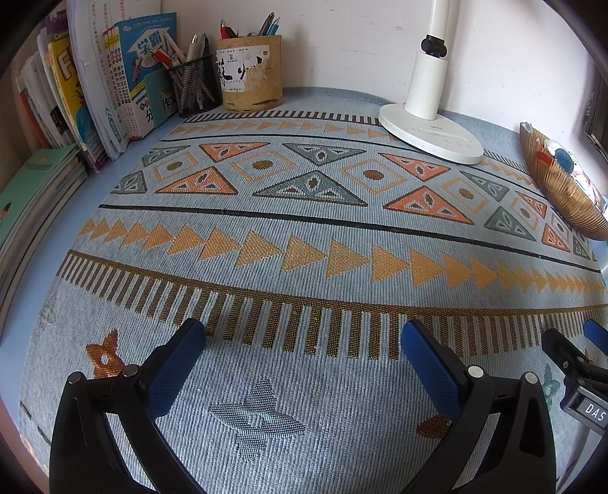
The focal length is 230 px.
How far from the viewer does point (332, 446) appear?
77mm

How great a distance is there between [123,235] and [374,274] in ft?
0.629

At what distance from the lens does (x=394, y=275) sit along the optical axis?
0.130 metres

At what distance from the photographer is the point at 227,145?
8.89 inches

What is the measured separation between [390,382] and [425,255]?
85 millimetres

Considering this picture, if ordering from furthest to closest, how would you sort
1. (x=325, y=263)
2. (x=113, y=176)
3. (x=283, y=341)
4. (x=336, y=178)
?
(x=113, y=176)
(x=336, y=178)
(x=325, y=263)
(x=283, y=341)

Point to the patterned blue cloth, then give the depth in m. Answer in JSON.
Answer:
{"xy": [304, 228], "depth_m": 0.152}

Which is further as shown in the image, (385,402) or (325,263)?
(325,263)

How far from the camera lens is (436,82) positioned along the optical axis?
8.17 inches

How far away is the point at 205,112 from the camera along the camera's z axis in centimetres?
30.5

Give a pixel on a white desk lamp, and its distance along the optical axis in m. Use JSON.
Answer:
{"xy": [431, 129], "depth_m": 0.233}

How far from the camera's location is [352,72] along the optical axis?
0.288 meters

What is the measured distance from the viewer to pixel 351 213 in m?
0.161

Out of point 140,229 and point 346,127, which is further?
point 346,127

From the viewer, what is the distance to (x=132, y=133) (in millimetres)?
258

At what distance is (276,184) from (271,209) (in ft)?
0.095

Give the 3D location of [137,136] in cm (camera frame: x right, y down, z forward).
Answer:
(-25.5, -18.2, 26.4)

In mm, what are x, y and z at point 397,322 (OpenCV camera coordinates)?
(51, 37, 113)

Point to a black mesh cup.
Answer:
(196, 89)

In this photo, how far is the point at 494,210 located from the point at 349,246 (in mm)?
168

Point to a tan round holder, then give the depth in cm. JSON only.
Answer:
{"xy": [251, 72], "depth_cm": 23.7}
